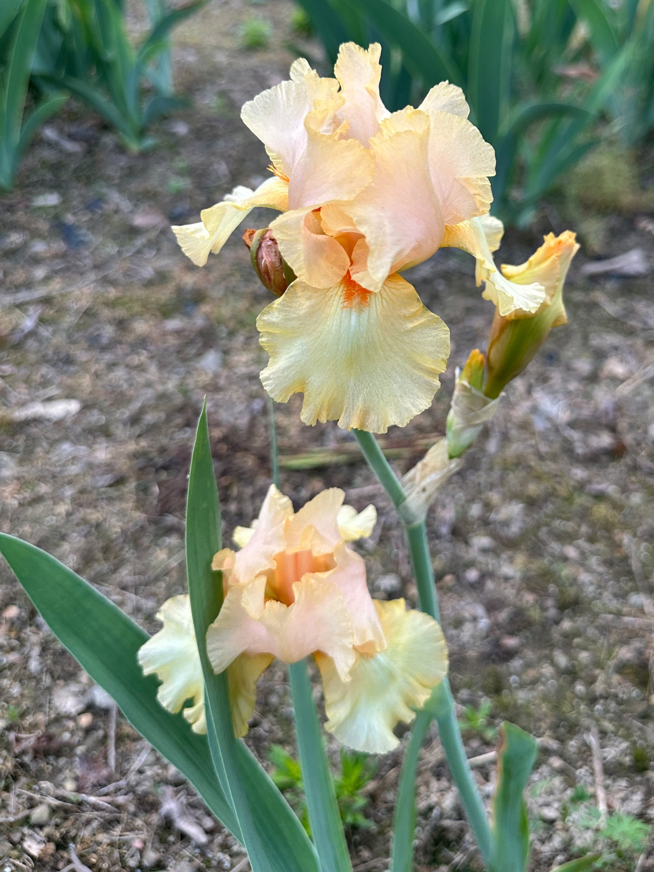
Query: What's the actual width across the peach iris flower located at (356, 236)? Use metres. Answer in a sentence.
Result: From the image, the width of the peach iris flower located at (356, 236) is estimated at 0.132 meters.
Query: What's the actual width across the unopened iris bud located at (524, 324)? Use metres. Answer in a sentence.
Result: From the image, the width of the unopened iris bud located at (524, 324) is estimated at 0.030 meters.
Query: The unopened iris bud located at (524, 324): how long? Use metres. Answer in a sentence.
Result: Along its longest axis, the unopened iris bud located at (524, 324) measures 0.079 meters.
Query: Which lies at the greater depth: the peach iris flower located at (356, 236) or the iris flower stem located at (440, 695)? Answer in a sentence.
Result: Depth comparison of the peach iris flower located at (356, 236) and the iris flower stem located at (440, 695): the farther is the iris flower stem.
